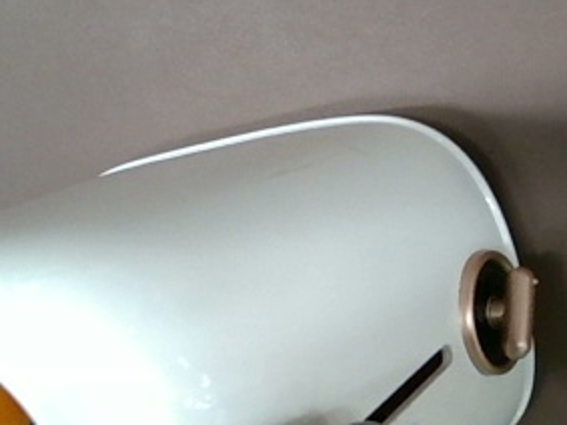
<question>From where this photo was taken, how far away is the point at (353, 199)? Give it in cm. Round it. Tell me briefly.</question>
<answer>Relative to the camera, the point at (353, 199) sits at a depth of 22 cm.</answer>
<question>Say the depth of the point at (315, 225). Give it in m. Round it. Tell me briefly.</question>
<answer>The camera sees the point at (315, 225) at a depth of 0.20 m.</answer>
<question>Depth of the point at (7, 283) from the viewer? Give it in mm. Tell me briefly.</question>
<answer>The point at (7, 283) has a depth from the camera of 188 mm.</answer>
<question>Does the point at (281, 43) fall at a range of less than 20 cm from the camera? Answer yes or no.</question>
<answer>No</answer>
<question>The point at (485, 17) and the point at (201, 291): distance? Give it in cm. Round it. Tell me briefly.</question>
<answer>Measured in 3D, the distance from the point at (485, 17) to the point at (201, 291) is 14 cm.</answer>
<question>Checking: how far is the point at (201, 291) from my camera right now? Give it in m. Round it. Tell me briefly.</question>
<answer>The point at (201, 291) lies at roughly 0.17 m from the camera.</answer>
